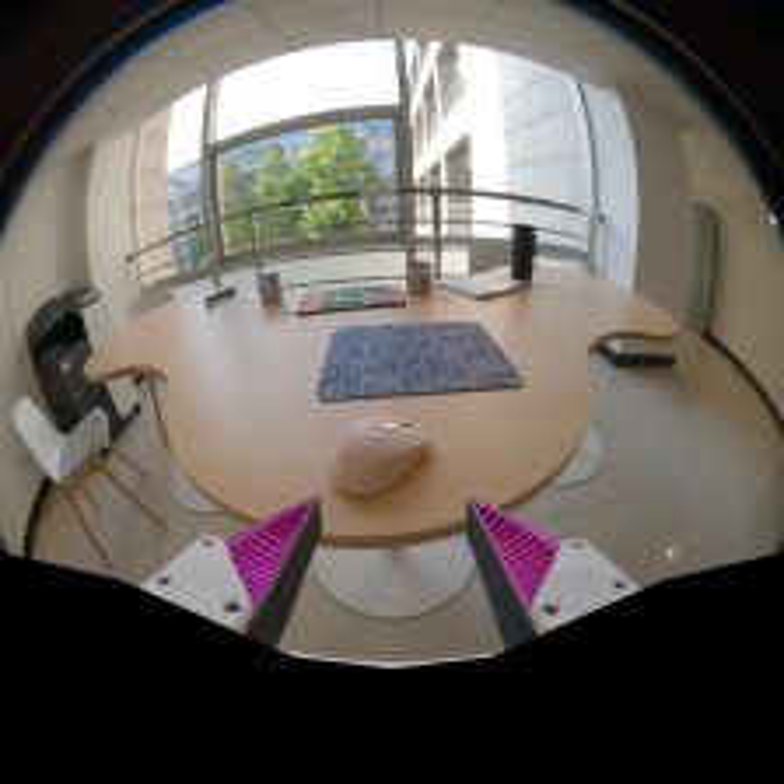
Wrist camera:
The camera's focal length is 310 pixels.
### If this image were projected onto a thin translucent screen, which side of the dark cylinder @ (523, 239) would the pale beige computer mouse seem to be on, right or left, to someone standing beside the projector?
left

### Is a rightward move in the image the correct choice for getting from the pale beige computer mouse to the dark cylinder @ (523, 239)?
yes

